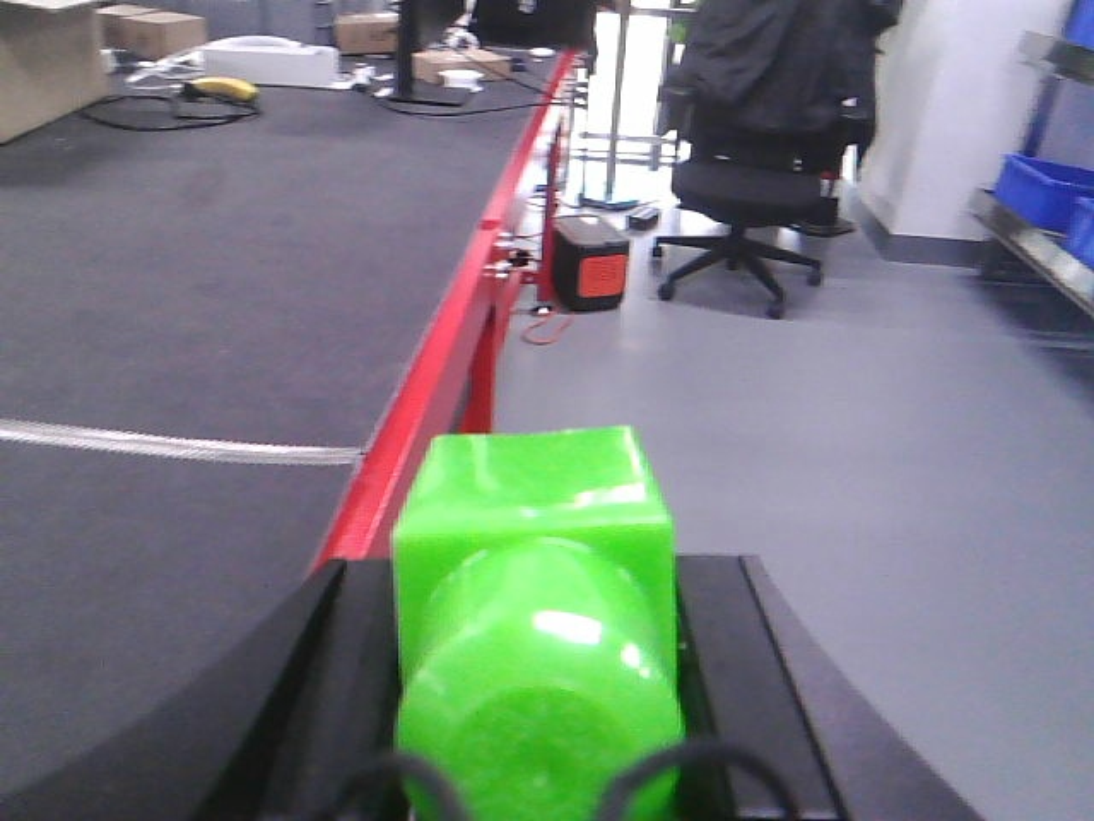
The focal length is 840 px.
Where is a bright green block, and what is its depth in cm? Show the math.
Pixel: (537, 560)
Opposite edges: (400, 634), (673, 620)
Span in the image = √((673 - 400)² + (634 - 620)²) = 273 px
Physical span ≈ 3.1 cm
Depth = focal length · physical span / span in the image = 840 · 3.1 / 273 = 9.5 cm
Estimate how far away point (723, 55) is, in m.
2.87
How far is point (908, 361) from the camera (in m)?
2.59
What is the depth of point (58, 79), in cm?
163.4
